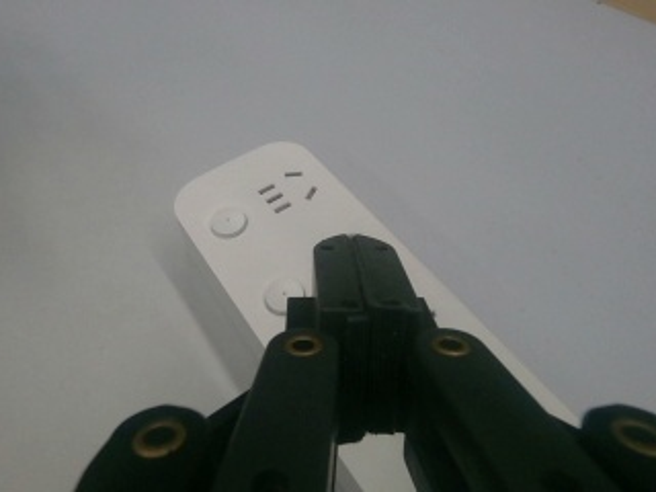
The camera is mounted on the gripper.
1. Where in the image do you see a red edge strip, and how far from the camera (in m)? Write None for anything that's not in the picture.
None
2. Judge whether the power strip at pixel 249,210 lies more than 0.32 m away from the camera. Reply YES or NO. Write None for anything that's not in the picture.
NO
